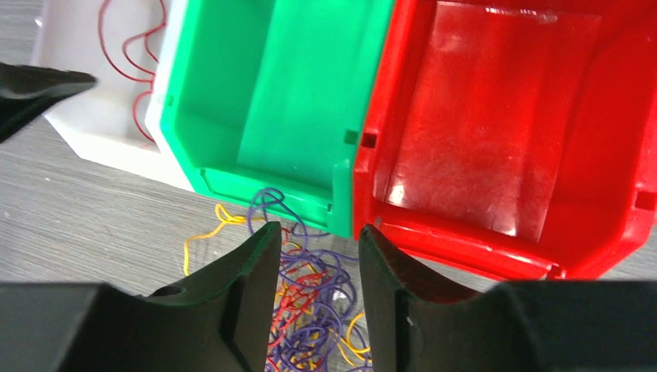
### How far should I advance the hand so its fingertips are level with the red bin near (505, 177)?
Depth-wise, along the approach, the red bin near (505, 177) lies in front of the fingers by 59 millimeters.

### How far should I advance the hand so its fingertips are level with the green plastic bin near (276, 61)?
Depth-wise, along the approach, the green plastic bin near (276, 61) lies in front of the fingers by 162 millimeters.

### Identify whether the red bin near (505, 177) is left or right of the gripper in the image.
To line up with the red bin near (505, 177), the gripper must shift right.

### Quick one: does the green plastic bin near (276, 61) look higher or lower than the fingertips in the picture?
In the picture, the green plastic bin near (276, 61) appears higher than the fingertips.

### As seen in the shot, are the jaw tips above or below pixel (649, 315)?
The jaw tips appear above pixel (649, 315) in the shot.

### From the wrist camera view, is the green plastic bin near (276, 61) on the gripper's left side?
yes

